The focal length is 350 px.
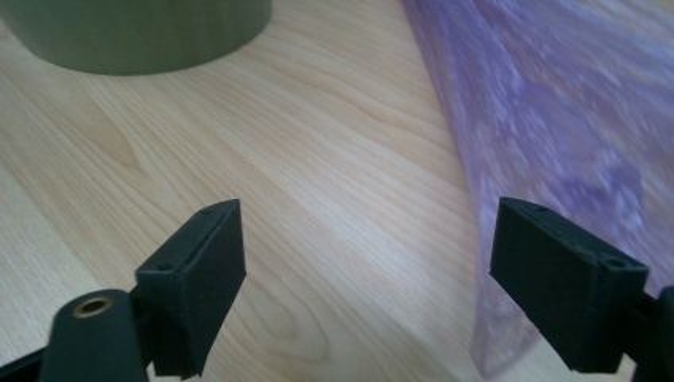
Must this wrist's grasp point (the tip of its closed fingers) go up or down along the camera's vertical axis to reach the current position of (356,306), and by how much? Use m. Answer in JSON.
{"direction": "down", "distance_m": 0.036}

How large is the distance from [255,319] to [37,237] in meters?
0.093

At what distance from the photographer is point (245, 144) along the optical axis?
0.172 metres

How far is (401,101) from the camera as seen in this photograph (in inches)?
7.99

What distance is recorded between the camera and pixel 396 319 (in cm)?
12.7

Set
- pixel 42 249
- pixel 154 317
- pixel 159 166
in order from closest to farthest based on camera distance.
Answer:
pixel 154 317 → pixel 42 249 → pixel 159 166

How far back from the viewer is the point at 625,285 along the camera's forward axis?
63 millimetres

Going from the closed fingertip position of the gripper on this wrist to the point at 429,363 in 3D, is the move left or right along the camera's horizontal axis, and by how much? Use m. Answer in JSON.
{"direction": "right", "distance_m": 0.023}

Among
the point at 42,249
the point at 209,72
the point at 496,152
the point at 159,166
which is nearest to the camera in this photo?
the point at 42,249

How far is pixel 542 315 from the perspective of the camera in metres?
0.078

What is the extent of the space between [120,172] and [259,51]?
0.378ft

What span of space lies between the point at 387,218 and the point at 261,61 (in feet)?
0.433

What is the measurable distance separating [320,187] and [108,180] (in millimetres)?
94

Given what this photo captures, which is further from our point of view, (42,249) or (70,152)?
(70,152)

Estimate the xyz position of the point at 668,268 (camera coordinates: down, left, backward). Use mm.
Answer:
(33, -144, -149)

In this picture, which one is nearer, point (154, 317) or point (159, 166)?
point (154, 317)

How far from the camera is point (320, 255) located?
139mm

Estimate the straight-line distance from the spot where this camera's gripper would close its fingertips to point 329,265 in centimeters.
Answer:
3.6

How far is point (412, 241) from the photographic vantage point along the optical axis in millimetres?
147

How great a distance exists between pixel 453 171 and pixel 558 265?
104 mm

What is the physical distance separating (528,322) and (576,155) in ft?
0.350

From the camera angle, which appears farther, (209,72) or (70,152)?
(209,72)

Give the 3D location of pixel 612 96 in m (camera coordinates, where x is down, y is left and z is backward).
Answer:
(-0.062, -0.180, -0.223)

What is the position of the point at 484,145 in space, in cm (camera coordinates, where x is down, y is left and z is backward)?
(-2.4, -8.0, -18.6)

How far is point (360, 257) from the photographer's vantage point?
0.141 meters

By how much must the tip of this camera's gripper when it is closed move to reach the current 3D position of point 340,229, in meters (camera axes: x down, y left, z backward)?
(0.010, 0.007, -0.035)

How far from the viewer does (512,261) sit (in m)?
0.088
